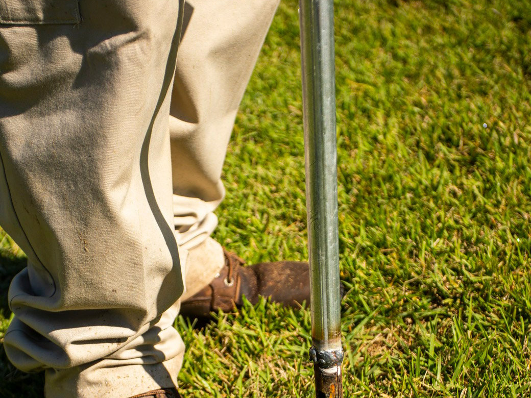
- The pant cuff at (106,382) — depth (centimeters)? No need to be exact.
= 69
